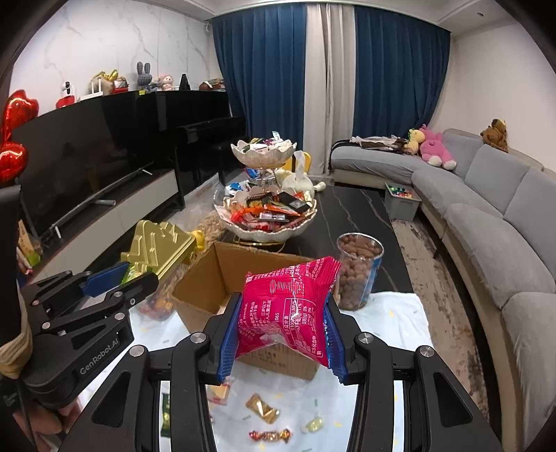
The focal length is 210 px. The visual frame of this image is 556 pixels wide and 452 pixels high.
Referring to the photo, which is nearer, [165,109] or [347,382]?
[347,382]

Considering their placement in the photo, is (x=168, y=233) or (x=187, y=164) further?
(x=187, y=164)

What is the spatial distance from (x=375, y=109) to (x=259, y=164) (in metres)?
2.33

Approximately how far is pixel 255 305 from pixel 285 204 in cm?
54.2

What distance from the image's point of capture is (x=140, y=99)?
120.9cm

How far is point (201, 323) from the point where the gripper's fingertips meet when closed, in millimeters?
215

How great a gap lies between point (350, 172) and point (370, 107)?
109.8cm

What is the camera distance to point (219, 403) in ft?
0.89

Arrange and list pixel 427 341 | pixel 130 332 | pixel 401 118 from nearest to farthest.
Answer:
pixel 130 332 → pixel 427 341 → pixel 401 118

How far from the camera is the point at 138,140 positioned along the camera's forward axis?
1382mm

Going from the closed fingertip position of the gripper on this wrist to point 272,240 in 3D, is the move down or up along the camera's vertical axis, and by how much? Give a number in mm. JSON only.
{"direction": "up", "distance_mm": 33}

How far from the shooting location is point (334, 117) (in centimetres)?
222.2

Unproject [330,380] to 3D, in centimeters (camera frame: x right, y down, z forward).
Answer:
(8.6, 24.5, 30.8)

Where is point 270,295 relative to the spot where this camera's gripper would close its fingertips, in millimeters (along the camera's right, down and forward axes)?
(-6, -11, -33)

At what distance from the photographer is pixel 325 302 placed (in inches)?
3.73

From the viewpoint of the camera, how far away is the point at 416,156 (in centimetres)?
189.3

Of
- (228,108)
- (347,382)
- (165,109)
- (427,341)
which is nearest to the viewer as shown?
(347,382)

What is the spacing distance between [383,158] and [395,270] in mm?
1498

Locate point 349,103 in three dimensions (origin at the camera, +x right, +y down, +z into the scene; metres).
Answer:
(0.813, -1.624, 2.097)

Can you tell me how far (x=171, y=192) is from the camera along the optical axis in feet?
5.27

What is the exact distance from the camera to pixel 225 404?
27.0cm

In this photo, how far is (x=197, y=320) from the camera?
28.5 cm

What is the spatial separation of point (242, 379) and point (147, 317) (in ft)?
0.89

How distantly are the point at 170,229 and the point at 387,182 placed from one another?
5.895 ft

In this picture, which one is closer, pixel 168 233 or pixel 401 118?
pixel 168 233

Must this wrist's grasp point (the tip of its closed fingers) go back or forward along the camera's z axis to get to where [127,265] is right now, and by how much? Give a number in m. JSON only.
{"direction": "forward", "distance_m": 0.034}

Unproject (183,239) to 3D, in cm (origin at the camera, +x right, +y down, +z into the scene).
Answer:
(-23.2, 0.1, 47.2)
